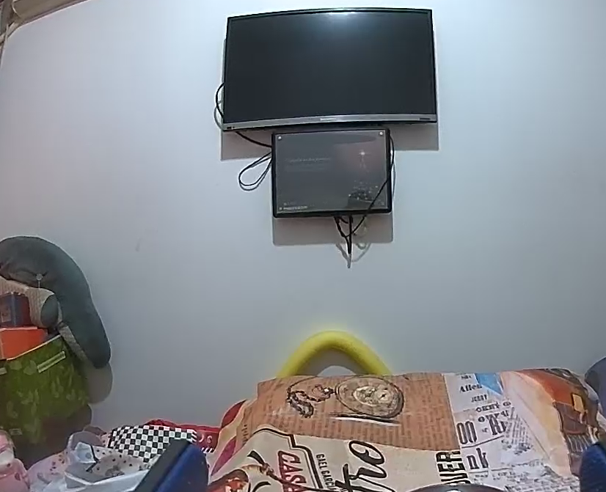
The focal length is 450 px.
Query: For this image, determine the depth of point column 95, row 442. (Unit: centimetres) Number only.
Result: 73.7
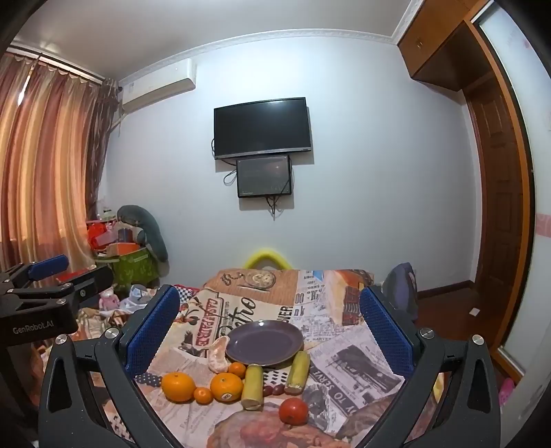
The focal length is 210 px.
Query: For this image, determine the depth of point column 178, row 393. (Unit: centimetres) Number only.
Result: 27.0
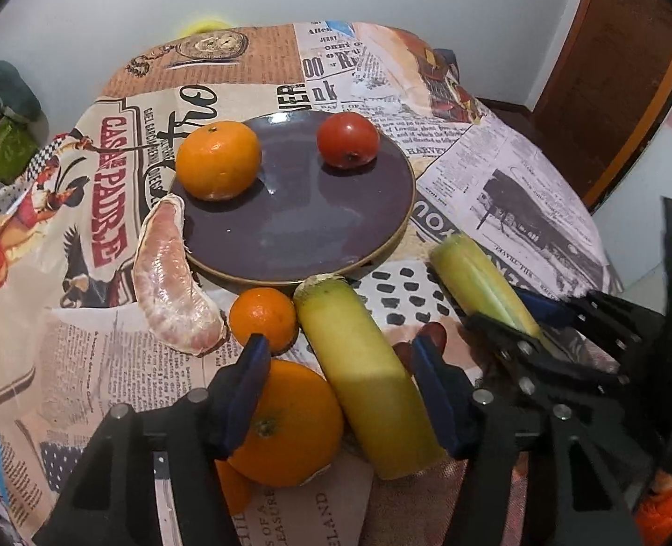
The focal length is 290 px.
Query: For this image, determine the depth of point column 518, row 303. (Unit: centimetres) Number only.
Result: 15.2
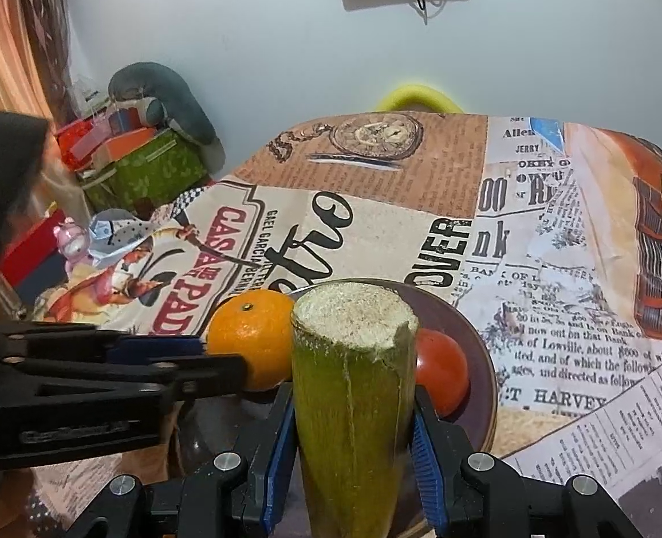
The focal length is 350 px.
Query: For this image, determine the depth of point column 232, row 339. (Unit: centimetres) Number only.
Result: 20.1
